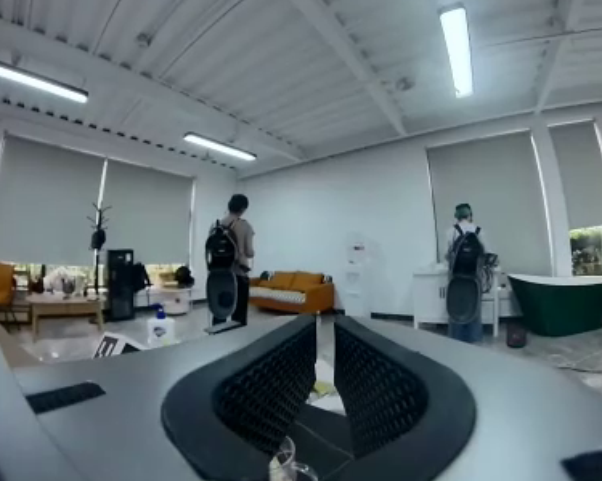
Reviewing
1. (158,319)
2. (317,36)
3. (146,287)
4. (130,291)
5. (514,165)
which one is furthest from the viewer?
(146,287)

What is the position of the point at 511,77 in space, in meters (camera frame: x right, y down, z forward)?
(2.376, -1.756, 1.734)

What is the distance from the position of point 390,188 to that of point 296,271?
2.138 m

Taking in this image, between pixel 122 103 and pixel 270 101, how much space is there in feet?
6.424

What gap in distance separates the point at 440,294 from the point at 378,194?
5.690ft

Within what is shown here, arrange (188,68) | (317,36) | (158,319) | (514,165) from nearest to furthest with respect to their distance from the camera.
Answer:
1. (158,319)
2. (317,36)
3. (188,68)
4. (514,165)

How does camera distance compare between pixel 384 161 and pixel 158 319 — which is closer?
pixel 158 319

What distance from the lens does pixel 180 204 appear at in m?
4.465

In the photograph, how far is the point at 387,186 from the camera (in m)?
3.451

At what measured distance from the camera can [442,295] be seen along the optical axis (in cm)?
251.2

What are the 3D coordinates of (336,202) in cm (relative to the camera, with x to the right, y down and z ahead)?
(58.6, -62.1, 395.5)

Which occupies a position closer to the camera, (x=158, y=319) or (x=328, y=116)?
(x=158, y=319)

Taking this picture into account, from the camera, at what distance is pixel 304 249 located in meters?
4.331

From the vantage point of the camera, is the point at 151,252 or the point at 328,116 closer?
the point at 328,116

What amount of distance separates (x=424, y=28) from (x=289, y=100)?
1.698 meters

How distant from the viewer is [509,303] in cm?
231.9

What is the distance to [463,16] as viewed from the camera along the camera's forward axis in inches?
36.10

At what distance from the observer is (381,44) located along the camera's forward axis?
1614mm

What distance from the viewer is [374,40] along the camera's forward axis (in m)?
1.583

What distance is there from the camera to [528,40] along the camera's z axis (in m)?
1.164

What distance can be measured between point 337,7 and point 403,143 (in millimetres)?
2431

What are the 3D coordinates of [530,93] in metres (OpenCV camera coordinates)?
(2.929, -1.759, 1.914)

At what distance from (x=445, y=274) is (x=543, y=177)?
6.221 feet
